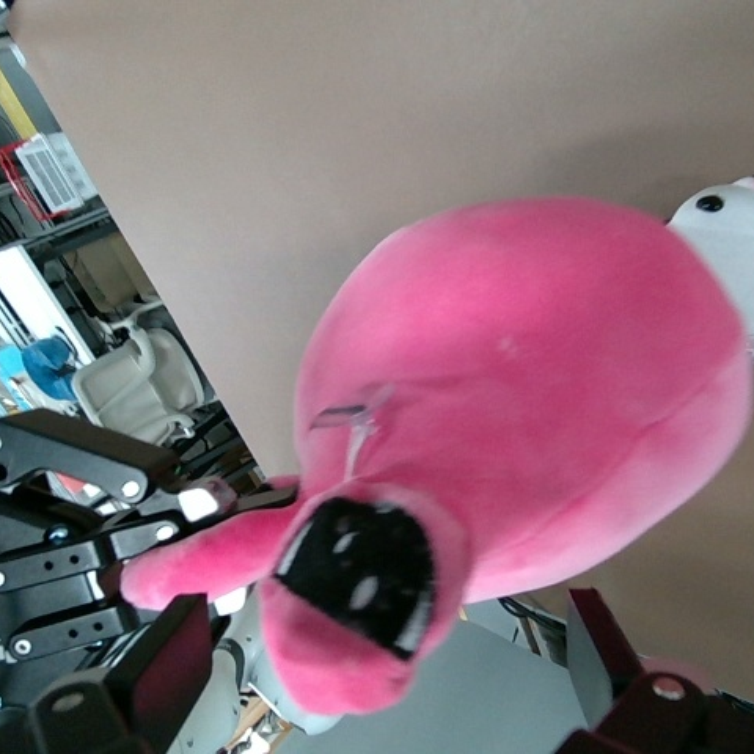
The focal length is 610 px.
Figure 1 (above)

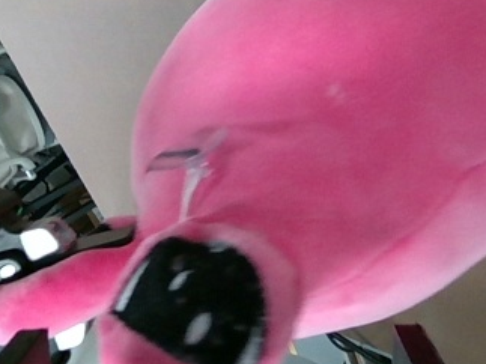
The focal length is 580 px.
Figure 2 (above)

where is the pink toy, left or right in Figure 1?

Right

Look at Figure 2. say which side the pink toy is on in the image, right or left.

Right

